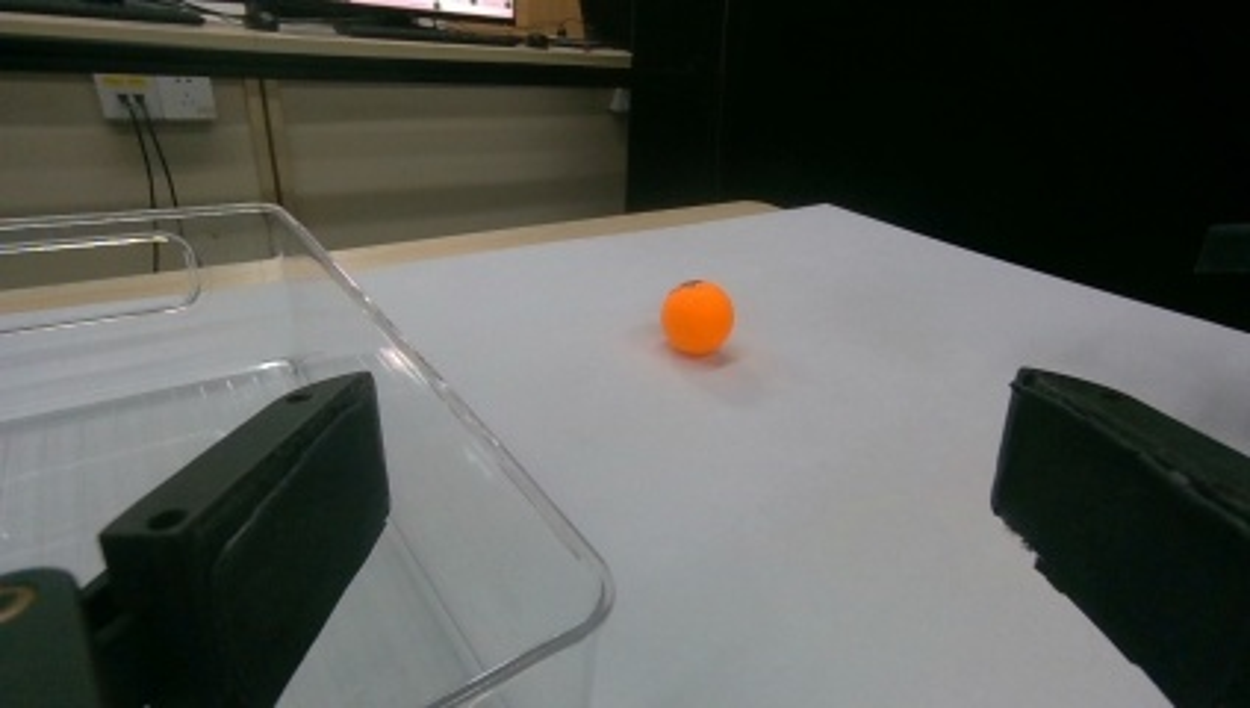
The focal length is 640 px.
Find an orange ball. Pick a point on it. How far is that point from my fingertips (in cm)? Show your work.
Where the fingertips would meet: pixel (680, 396), depth ~ 11.4 cm
Orange ball: pixel (697, 317), depth ~ 33.6 cm
Forward = object depth - fingertip depth = 33.6 - 11.4 = 22.2 cm
Right of the fingertips ~ 2.8 cm
Down from the fingertips ~ -2.7 cm
Distance = sqrt(forward**2 + right**2 + down**2) = sqrt(22.2**2 + 2.8**2 + (-2.7)**2) = 22.5 cm
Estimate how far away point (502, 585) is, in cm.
14.5
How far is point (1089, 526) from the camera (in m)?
0.07
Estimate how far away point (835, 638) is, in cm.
19.7
